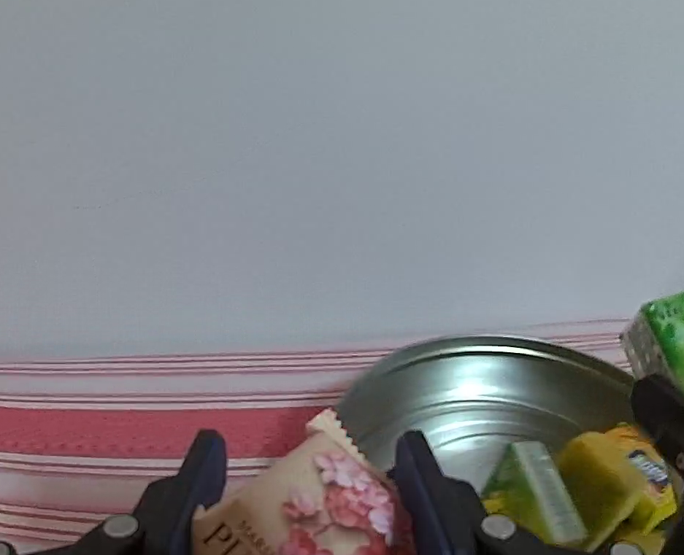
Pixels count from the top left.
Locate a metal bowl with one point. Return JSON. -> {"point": [469, 386]}
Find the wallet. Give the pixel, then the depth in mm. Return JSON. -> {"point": null, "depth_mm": null}
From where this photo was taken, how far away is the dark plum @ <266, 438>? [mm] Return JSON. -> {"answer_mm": null}
